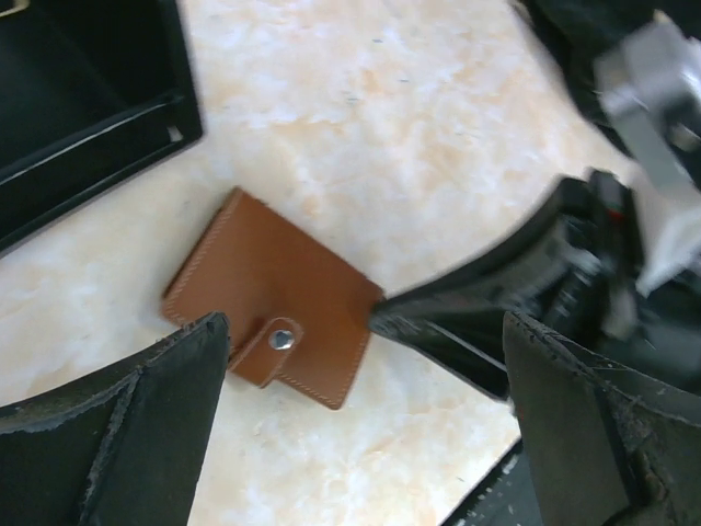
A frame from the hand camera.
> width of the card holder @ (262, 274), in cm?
Roughly 10.5 cm.
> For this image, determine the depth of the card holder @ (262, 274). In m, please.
That's 0.235 m.
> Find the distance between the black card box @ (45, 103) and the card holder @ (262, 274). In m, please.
Estimated: 0.123 m.
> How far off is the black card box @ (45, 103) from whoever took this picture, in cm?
I'd say 21.0 cm.
